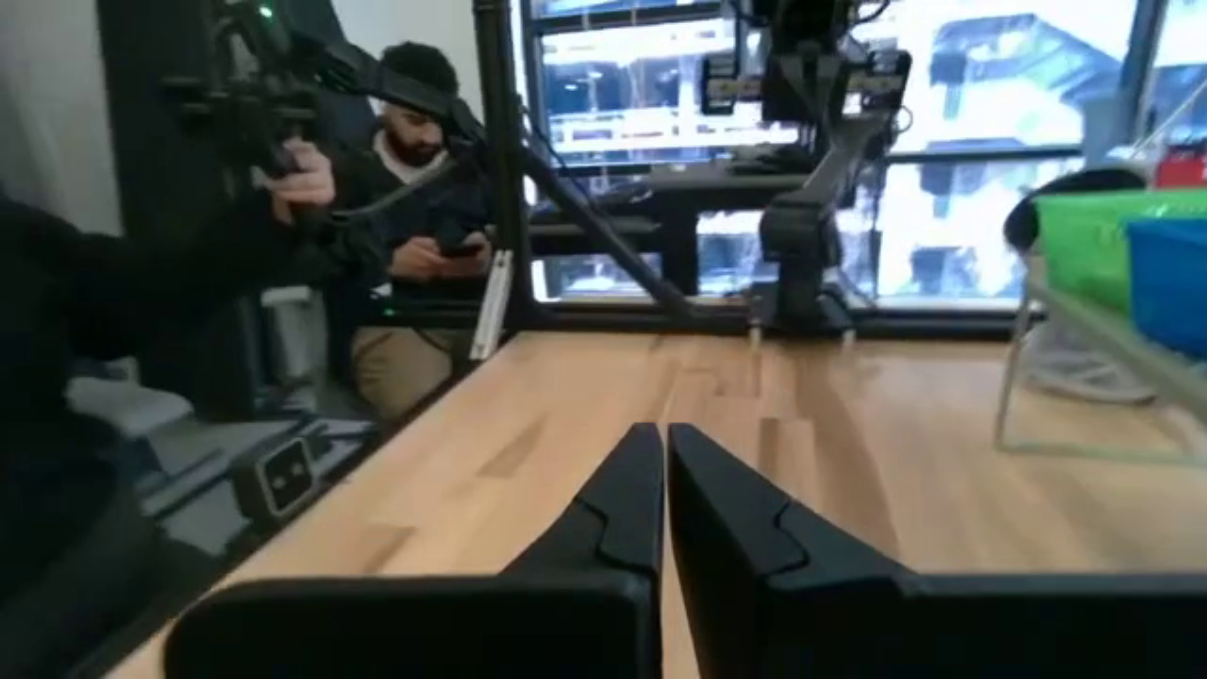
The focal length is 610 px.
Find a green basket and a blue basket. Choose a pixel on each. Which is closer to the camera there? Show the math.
Green basket: pixel (1083, 219), depth ≈ 37.9 cm
Blue basket: pixel (1166, 238), depth ≈ 28.3 cm
Compare the depths: 28.3 < 37.9
Closer to the camera: blue basket
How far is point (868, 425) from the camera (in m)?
0.52
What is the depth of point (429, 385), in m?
1.42
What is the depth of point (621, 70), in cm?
344.2
